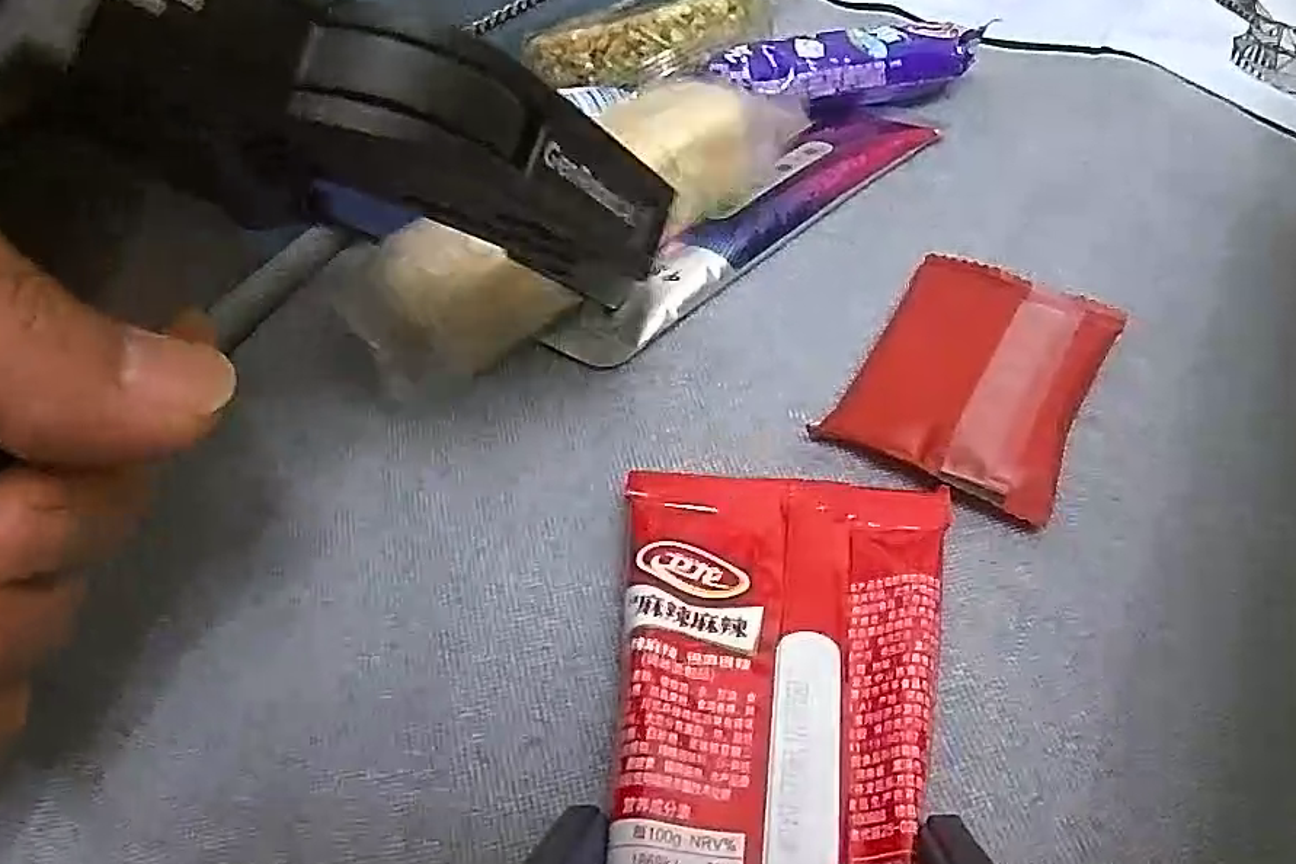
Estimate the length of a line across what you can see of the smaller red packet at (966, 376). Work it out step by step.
True size ≈ 5.1 cm
Edges: (877, 340), (1074, 419)
Size in the image = sqrt((1074 - 877)^2 + (419 - 340)^2) = 212 px
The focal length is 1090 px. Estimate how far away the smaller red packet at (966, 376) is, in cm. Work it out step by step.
Depth = focal length * true size / size in the image = 1090 * 5.1 / 212 = 26.2 cm
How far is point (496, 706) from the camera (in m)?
0.202
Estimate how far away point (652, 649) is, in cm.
15.5
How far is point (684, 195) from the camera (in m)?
0.273
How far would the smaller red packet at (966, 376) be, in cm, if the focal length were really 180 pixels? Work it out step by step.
Depth = focal length * true size / size in the image = 180 * 5.1 / 212 = 4.3 cm
